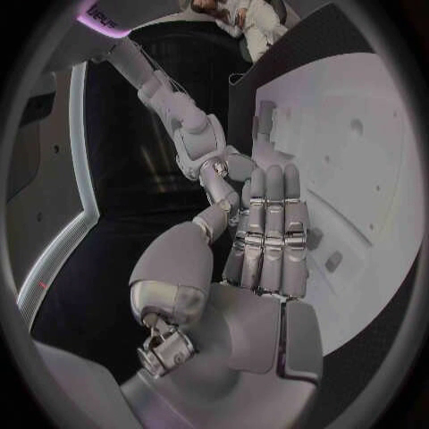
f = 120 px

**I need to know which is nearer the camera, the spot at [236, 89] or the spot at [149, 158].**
The spot at [236, 89], by the look of it.

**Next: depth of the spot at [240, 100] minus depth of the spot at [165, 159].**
Looks like -74.5 centimeters.

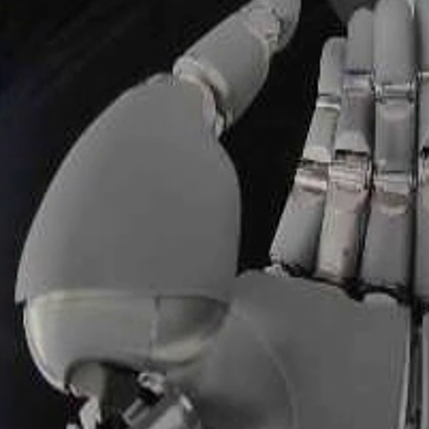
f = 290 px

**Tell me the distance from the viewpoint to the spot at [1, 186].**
Somewhere near 129.5 centimeters.

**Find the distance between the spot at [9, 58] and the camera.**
141.0 centimeters or so.

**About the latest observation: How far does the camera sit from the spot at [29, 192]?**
I'd estimate 118.9 centimeters.

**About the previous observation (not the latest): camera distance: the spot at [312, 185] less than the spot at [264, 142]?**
yep

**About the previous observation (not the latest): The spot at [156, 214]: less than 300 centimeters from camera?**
yep

